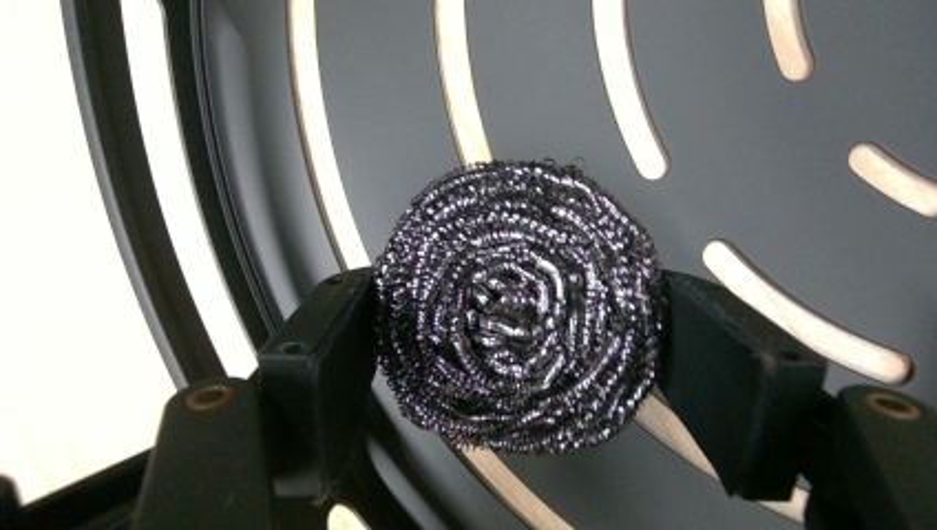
(1) Do you know how wide the round steel-wool scourer at <518, 270> is?
Solution: approx. 4.7 centimetres
(2) Range to the round steel-wool scourer at <518, 270>?
Solution: approx. 7.5 centimetres
